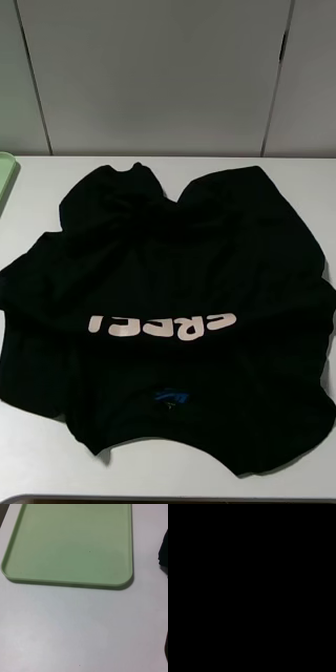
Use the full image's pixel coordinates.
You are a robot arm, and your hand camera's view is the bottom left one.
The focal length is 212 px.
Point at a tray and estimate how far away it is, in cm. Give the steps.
Position in the image: (68, 543)
Edges: (7, 546), (132, 546)
Size in pixels = 132 - 7 = 125 px
Actual size ~ 25.5 cm
Depth = focal length * actual size / size in pixels = 212 * 25.5 / 125 = 43.2 cm
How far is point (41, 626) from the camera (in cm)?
36.3
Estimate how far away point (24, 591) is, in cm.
39.8
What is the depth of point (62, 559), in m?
0.432
